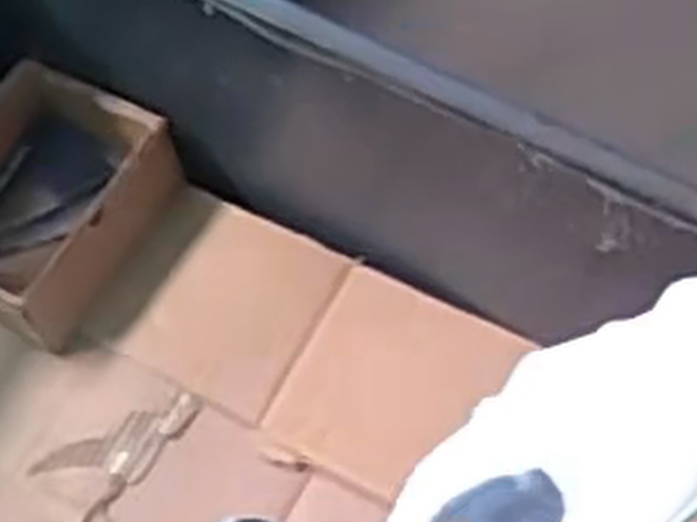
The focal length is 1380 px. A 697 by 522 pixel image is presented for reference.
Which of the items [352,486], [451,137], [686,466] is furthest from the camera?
[352,486]

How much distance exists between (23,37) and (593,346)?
2.604 ft

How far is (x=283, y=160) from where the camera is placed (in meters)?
1.076

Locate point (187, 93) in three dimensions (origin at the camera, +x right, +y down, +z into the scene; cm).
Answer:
(-12.5, -12.9, 107.7)

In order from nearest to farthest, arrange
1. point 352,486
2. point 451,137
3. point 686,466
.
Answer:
point 686,466
point 451,137
point 352,486

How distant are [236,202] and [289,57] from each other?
27.8 cm

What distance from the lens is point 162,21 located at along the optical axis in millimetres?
984

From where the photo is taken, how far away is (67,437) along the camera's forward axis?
1102 mm

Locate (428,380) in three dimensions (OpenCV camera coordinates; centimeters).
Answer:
(6.4, 9.7, 111.3)

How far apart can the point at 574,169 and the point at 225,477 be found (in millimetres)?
408

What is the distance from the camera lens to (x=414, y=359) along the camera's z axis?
1120 mm

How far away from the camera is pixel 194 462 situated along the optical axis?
1.096 meters

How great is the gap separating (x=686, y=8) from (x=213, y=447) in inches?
33.87

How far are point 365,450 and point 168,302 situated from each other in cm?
20.3

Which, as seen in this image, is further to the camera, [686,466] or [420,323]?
[420,323]

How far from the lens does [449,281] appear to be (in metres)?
1.107

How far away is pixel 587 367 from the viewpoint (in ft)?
1.412

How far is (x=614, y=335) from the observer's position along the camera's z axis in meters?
0.436

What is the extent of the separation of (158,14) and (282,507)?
394 millimetres

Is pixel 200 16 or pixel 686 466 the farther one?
pixel 200 16

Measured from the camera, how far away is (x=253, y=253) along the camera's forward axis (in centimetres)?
115.2

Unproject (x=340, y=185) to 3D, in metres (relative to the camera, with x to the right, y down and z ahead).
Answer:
(-0.006, -0.058, 1.058)

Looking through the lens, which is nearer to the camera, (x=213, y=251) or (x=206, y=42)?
(x=206, y=42)
